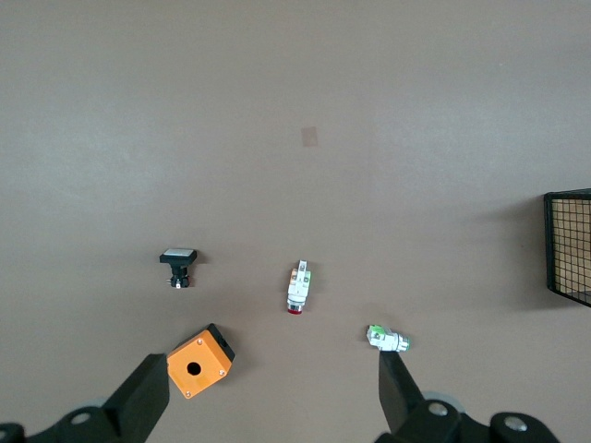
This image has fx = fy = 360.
In this image, the depth of point (457,171) is roughly 559 mm.
Of point (99,132) and point (100,421), the one with the larger depth is point (99,132).
Point (17,374) appears at a camera distance of 621 mm.
The camera sees point (67,321) at a depth of 608 mm.
Point (437,27) appears at a camera distance of 538 mm.
In the real scene, point (100,421) and point (457,171) are separated by 568 mm, point to point.
The distance between the lens and point (38,211) is 591 mm.
